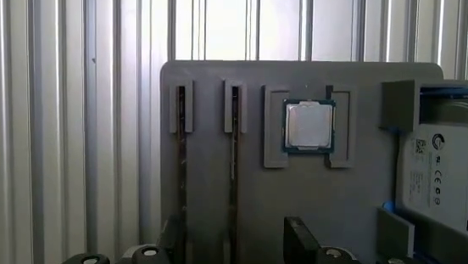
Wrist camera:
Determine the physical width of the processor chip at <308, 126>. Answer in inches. about 1.4 inches
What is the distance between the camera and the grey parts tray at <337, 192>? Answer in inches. about 9.6 inches
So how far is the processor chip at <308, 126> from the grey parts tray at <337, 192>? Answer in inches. about 2.3 inches
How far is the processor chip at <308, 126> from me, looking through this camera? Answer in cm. about 22.9 centimeters
